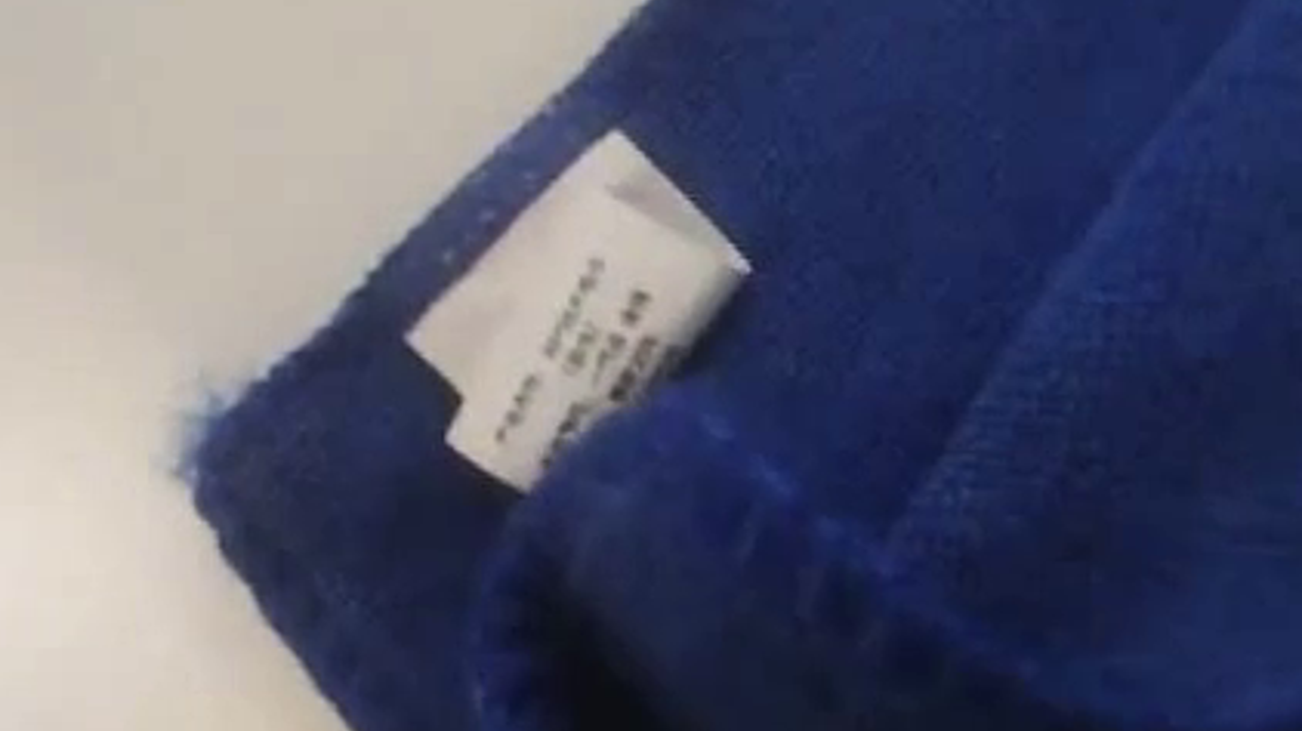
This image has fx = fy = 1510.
> Need to know how long the white label located at 581,319 is before moving on.
1) 1.7 cm
2) 5.2 cm
3) 3.0 cm
4) 1.0 cm
3
> Can I get the width of the white label located at 581,319?
1) 1.9 cm
2) 4.1 cm
1
